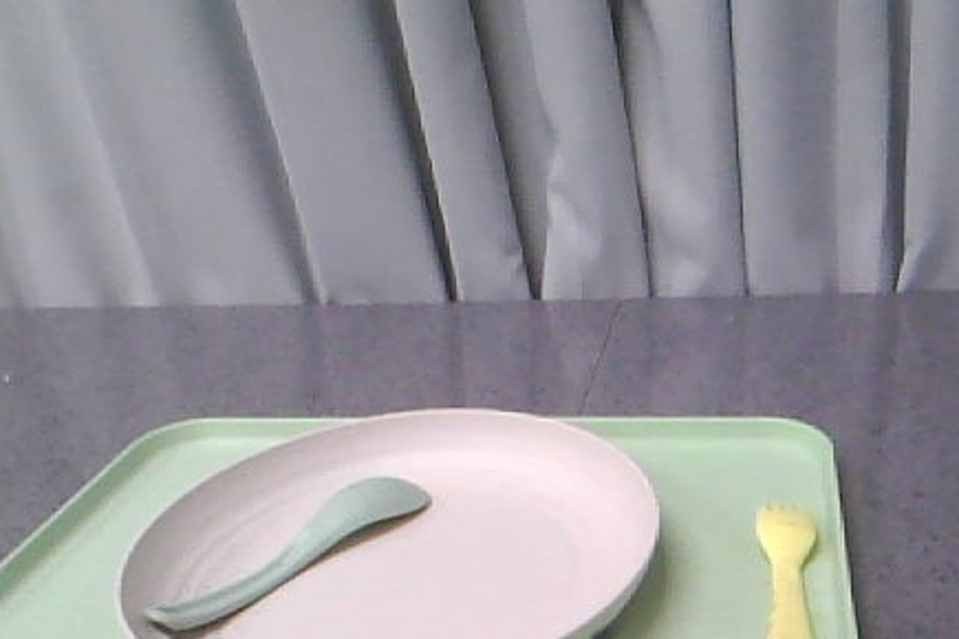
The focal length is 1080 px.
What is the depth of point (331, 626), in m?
0.446
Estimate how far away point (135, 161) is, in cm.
81.0
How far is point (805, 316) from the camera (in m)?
0.734
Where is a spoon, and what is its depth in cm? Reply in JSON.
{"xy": [298, 554], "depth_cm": 48.2}
